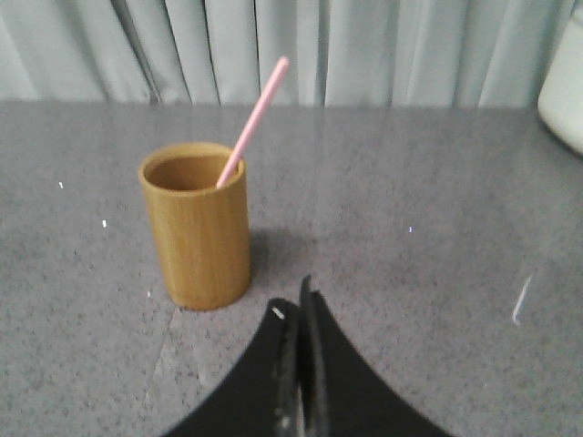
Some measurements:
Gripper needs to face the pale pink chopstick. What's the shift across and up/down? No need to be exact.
Move the gripper 32 mm left and 13 mm up.
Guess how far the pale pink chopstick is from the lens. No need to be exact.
That's 343 mm.
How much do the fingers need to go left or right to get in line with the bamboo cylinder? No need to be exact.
Roughly 74 mm left for the bamboo cylinder.
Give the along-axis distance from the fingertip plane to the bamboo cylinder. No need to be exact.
Roughly 214 mm.
